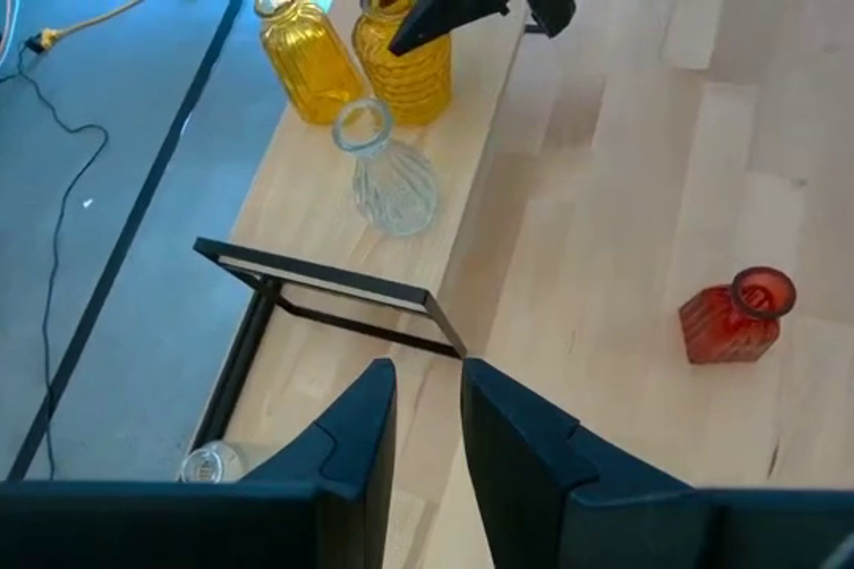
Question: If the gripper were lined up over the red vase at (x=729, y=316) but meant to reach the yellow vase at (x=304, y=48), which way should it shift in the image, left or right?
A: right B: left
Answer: B: left

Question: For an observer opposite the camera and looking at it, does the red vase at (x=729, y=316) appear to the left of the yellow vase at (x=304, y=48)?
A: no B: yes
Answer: B: yes

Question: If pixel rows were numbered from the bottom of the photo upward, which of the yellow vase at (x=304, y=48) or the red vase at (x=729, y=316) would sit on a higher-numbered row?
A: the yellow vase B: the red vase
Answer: A: the yellow vase

